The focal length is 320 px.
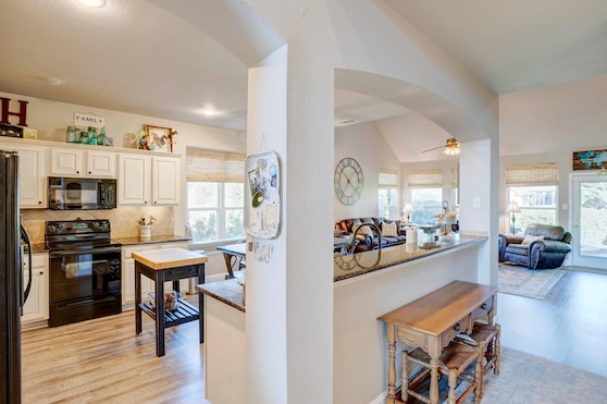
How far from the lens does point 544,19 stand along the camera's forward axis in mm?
2090

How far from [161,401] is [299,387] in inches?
58.0

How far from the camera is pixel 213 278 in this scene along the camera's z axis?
5.16 m

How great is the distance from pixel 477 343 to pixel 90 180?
432 cm

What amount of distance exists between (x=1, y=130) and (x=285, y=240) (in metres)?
3.75

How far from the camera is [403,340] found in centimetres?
213

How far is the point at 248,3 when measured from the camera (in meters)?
1.20

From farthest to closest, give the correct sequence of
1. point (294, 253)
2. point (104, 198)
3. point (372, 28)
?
point (104, 198) → point (372, 28) → point (294, 253)

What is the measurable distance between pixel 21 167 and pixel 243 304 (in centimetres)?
332

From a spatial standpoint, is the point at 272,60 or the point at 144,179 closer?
the point at 272,60

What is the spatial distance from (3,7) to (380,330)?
3.12m

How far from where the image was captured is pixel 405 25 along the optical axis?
82.2 inches

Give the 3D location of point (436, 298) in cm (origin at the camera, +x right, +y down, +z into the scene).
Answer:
(104, 76, 256)

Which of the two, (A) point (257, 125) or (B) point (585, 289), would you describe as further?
(B) point (585, 289)

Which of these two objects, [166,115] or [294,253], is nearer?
[294,253]

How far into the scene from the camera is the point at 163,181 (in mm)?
4497

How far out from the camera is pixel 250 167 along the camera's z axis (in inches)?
59.6

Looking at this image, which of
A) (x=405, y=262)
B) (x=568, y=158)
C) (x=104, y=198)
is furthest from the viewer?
(x=568, y=158)

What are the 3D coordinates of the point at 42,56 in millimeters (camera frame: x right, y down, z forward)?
(-2116, -1184, 2587)

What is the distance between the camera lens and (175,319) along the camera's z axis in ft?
10.4

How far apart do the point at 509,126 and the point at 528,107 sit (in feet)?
2.15

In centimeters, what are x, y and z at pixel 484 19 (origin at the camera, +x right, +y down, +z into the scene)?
(116, -117, 208)

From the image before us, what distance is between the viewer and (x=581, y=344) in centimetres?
325
